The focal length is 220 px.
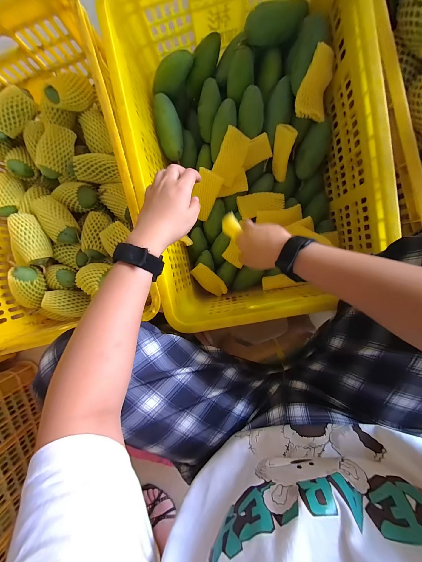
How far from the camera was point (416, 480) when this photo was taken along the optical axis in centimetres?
20.1

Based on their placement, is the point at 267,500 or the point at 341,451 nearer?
the point at 267,500

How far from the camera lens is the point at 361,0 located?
326mm

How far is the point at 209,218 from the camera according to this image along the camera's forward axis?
0.57 meters

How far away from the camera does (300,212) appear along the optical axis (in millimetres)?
532

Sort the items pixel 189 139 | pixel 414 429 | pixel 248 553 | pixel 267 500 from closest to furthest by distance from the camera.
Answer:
pixel 248 553 < pixel 267 500 < pixel 414 429 < pixel 189 139

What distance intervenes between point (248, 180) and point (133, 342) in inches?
19.13

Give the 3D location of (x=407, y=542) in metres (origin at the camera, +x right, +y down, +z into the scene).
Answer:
(0.134, 0.178, 0.151)

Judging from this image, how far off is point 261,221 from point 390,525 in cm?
50.7

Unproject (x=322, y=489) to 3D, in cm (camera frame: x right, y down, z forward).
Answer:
(8.7, 16.3, 17.4)

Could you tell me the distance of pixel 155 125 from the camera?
0.53 m

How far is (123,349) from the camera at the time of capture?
0.24 meters

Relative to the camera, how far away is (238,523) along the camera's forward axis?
175 mm

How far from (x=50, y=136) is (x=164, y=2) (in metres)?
0.34

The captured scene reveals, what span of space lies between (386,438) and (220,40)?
2.409ft

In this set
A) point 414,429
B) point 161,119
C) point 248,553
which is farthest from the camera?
point 161,119

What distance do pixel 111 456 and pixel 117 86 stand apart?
51.4cm

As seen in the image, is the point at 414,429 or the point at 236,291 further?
the point at 236,291

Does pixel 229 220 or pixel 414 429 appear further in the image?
pixel 229 220

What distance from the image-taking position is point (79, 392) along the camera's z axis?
0.681 ft

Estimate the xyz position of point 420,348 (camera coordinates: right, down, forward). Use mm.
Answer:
(206, 66, 218)

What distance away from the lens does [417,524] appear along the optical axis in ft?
0.52

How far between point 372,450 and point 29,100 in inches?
35.07
